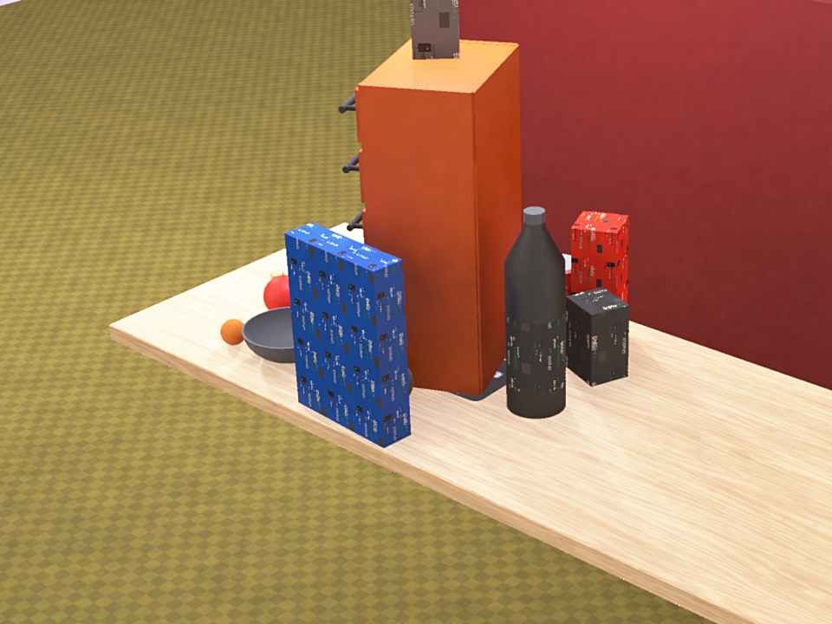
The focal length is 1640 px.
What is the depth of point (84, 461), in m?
3.653
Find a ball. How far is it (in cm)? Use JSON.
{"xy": [232, 331], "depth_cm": 263.0}
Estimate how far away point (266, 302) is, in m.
2.718
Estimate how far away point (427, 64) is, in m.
2.385
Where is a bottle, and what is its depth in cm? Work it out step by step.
Location: (535, 321)
Endpoints: (534, 206), (534, 419)
Span in pixels = 419 - 206 = 213 px
Actual span: about 31.9 cm
Depth = focal length * actual span / span in pixels = 1640 * 31.9 / 213 = 245.6 cm
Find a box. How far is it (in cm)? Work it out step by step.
Location: (349, 333)
Endpoints: (342, 235), (358, 434)
Span in pixels = sqrt((358 - 342)^2 + (434 - 235)^2) = 200 px
Actual span: about 29.2 cm
Depth = focal length * actual span / span in pixels = 1640 * 29.2 / 200 = 239.4 cm
